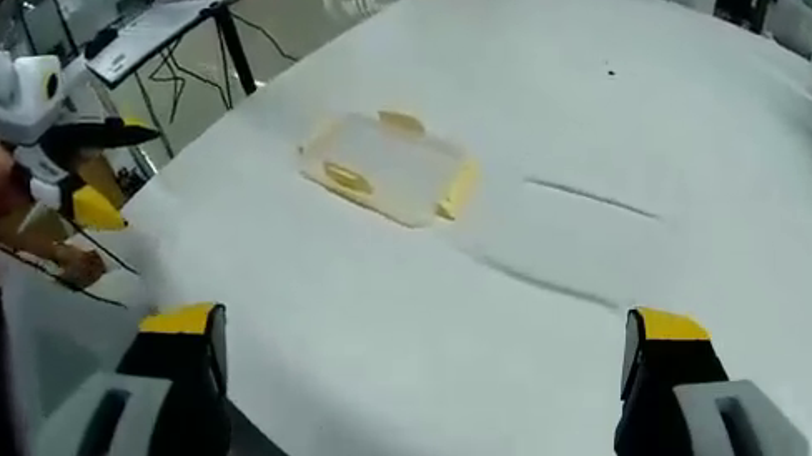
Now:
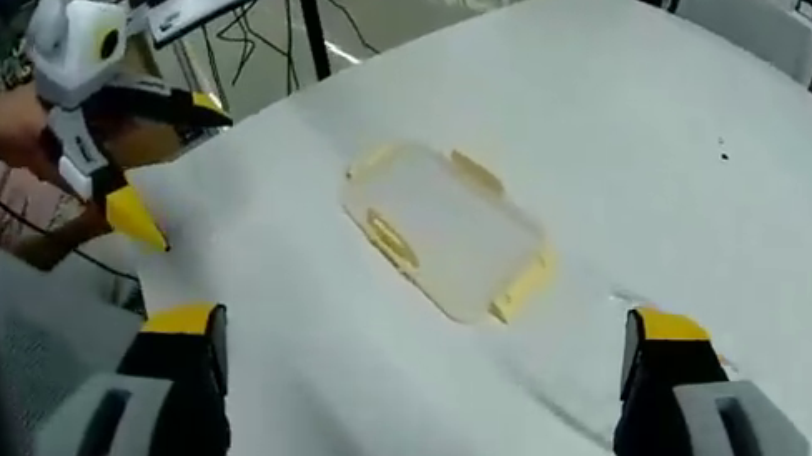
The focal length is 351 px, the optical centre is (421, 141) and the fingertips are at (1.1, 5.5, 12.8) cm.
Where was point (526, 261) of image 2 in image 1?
[457, 174]
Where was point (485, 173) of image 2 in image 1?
[408, 120]
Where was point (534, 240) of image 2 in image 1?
[461, 161]
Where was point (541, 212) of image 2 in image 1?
[460, 139]
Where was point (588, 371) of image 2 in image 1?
[528, 239]
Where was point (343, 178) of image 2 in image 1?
[296, 153]
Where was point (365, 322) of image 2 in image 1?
[339, 245]
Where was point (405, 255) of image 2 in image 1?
[359, 187]
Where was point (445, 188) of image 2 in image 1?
[380, 140]
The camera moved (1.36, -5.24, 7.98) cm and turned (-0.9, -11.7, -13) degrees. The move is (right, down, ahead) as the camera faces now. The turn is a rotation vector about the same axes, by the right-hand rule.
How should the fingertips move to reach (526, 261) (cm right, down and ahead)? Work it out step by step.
Match in image 1: (457, 174)
Lens distortion: too large to triangulate
Depth ~ 25.6 cm
Right of the camera ~ 8.3 cm
Down from the camera ~ 9.4 cm
Offset = (right, down, depth) - fingertips = (8.3, 9.4, 25.6) - (1.1, 5.5, 12.8) = (7.2, 3.9, 12.8) cm
Between the fingers? no
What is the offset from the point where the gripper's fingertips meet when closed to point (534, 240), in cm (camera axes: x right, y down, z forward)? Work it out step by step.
Match in image 1: (461, 161)
Lens distortion: too large to triangulate
Depth ~ 27.2 cm
Right of the camera ~ 9.4 cm
Down from the camera ~ 8.2 cm
Offset = (right, down, depth) - fingertips = (9.4, 8.2, 27.2) - (1.1, 5.5, 12.8) = (8.3, 2.7, 14.4) cm
Between the fingers? no
